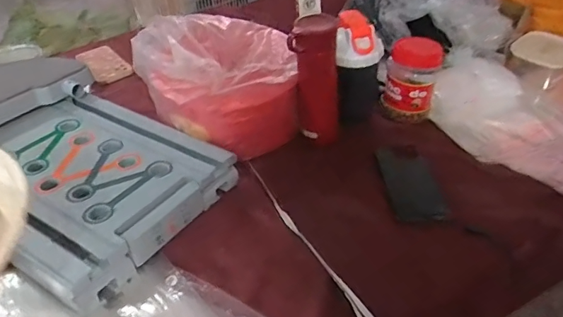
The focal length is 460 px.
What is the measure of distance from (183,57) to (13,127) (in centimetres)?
35.1

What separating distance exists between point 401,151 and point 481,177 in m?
0.15

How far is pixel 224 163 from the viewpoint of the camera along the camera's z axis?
0.73 metres

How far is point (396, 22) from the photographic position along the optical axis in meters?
1.05

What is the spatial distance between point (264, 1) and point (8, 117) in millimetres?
866

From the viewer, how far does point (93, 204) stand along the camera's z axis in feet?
2.13

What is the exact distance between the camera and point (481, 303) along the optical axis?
730 millimetres

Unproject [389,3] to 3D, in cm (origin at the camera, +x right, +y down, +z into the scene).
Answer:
(26.1, -37.3, 109.4)

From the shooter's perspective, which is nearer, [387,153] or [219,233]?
[219,233]

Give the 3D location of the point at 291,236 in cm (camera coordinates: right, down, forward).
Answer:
(1.5, 11.3, 66.1)

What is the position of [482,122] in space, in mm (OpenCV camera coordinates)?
(388, -69, 870)

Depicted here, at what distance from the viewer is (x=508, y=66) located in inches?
40.14

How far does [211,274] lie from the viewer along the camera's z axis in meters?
0.67

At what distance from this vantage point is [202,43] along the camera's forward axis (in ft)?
2.56

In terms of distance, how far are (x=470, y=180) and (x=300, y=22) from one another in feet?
1.26

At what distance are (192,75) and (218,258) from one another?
29.0 centimetres

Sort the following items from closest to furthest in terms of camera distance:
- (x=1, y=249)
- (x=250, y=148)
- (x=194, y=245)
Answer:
1. (x=1, y=249)
2. (x=194, y=245)
3. (x=250, y=148)

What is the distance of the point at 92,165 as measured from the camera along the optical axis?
0.74 metres

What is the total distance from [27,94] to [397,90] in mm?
677

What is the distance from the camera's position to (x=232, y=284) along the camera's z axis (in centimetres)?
64.4

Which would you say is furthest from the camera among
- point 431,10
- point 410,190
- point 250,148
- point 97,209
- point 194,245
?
point 431,10

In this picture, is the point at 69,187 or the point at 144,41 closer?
the point at 69,187

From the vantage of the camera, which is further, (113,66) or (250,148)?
(113,66)
